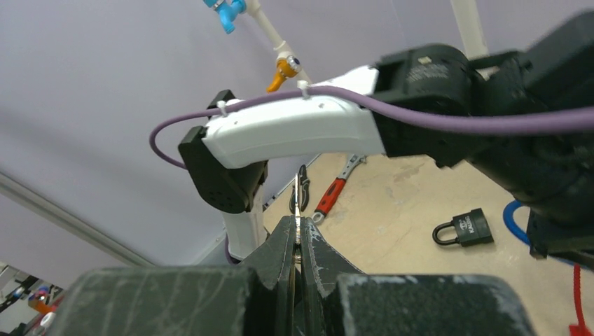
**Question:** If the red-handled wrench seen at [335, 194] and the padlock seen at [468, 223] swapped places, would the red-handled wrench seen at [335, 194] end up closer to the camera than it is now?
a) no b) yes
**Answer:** b) yes

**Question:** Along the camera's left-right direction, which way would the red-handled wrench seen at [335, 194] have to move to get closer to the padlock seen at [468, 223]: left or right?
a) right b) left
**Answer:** a) right

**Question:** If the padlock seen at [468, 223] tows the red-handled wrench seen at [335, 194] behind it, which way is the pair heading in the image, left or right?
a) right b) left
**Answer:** a) right

